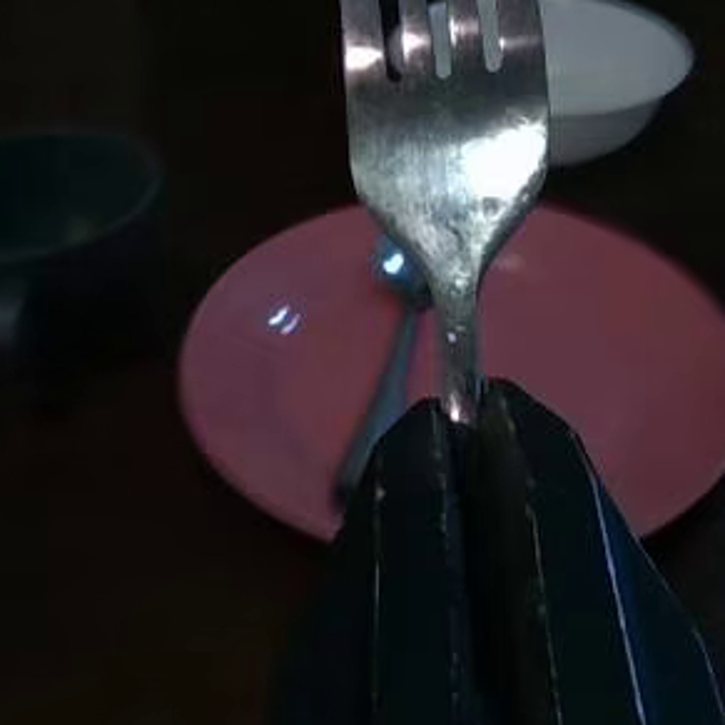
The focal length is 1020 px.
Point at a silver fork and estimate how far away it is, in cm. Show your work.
Location: (447, 145)
Endpoints: (345, 82), (543, 69)
Size in pixels = sqrt((543 - 345)**2 + (82 - 69)**2) = 198 px
Real size ~ 2.4 cm
Depth = focal length * real size / size in pixels = 1020 * 2.4 / 198 = 12.4 cm
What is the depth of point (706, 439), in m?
0.348
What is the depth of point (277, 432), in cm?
35.0
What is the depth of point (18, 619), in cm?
30.3
